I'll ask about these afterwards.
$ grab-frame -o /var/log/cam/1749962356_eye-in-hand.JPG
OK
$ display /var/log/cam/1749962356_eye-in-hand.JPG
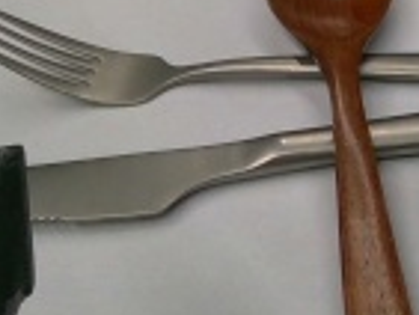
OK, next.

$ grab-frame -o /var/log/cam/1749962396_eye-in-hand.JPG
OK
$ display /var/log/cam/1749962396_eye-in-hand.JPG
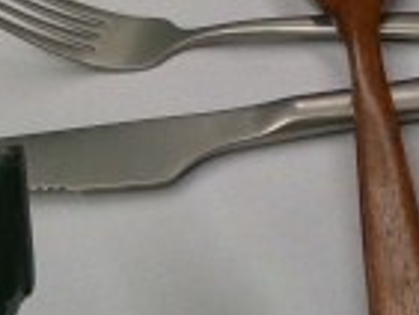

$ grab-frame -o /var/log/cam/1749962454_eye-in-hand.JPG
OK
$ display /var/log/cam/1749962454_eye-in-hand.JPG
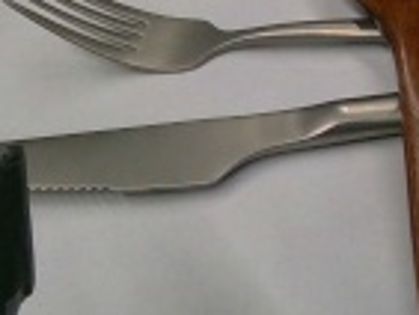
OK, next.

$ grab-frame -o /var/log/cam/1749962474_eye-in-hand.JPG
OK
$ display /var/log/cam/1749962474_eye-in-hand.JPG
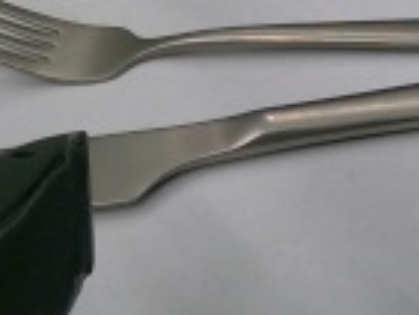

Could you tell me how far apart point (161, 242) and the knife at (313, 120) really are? 1.8 inches.
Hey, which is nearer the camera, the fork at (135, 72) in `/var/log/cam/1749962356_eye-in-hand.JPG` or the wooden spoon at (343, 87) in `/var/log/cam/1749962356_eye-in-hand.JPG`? The wooden spoon.
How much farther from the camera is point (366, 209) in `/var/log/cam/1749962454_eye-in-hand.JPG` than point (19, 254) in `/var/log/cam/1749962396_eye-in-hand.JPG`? 2.5 inches.
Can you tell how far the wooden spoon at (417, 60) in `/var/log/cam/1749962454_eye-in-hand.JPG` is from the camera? 6.2 inches.
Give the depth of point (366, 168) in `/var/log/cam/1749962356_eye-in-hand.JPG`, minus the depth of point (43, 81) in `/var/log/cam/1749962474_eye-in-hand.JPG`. -1.1 inches.
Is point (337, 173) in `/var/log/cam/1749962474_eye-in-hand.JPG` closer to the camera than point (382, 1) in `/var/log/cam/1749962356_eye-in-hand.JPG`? Yes.
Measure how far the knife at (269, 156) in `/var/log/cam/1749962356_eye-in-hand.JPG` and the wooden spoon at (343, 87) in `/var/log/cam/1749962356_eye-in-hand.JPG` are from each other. 1.1 inches.
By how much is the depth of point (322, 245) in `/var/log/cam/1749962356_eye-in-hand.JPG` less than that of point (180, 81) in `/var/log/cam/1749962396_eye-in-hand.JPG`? 1.1 inches.
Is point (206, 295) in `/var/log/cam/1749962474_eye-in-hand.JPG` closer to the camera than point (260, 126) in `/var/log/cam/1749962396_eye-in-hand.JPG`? Yes.
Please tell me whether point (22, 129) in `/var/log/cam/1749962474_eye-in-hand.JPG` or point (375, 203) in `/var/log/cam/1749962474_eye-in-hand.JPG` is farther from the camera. Point (22, 129) in `/var/log/cam/1749962474_eye-in-hand.JPG`.
